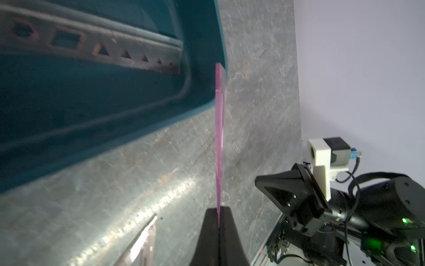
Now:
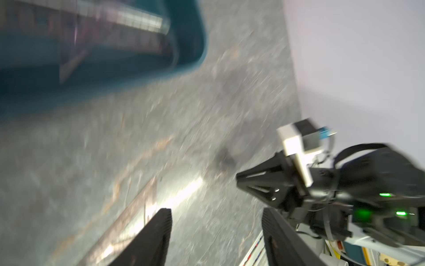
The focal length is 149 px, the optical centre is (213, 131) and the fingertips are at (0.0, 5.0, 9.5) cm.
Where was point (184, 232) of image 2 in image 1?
out of view
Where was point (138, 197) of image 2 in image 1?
[136, 241]
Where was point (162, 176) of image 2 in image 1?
[163, 213]
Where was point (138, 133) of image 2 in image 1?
[140, 169]
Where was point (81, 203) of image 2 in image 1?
[67, 258]
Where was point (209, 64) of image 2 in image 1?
[221, 86]
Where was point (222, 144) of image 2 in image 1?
[227, 171]
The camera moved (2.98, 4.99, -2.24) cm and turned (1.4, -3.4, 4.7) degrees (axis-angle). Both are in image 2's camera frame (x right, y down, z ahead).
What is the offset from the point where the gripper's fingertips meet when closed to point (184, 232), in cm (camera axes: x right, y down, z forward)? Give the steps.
Same point in image 1: out of view, so can't triangulate
Depth ≈ 24.2 cm
Right of the camera ≈ -4.8 cm
Down from the camera ≈ 15.4 cm
From the fingertips = (right, down, depth) - fingertips = (-4.8, 15.4, 24.2) - (0.0, 5.0, 9.5) = (-4.8, 10.4, 14.7) cm
Between the fingers? no
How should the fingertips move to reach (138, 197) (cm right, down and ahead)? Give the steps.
Same point in image 1: (136, 241)
Lens distortion: small
Without the rotation = (136, 241) rotated by (-1.4, 3.4, -4.7) degrees = (155, 249)
Parallax in y = 249 - 197 = 52 px
Pixels from centre = 249 - 131 = 118 px
Depth = (focal length * move down - pixels from centre * move ahead) / parallax = (149 * 4.99 - 118 * (-2.24)) / 52 = (743.51 - (-264.32)) / 52 = 1007.83 / 52 = 19.4 cm
Right of the camera ≈ -9.7 cm
Down from the camera ≈ 8.1 cm
From the fingertips = (right, down, depth) - fingertips = (-9.7, 8.1, 19.4) - (0.0, 5.0, 9.5) = (-9.7, 3.1, 9.9) cm
Between the fingers? no
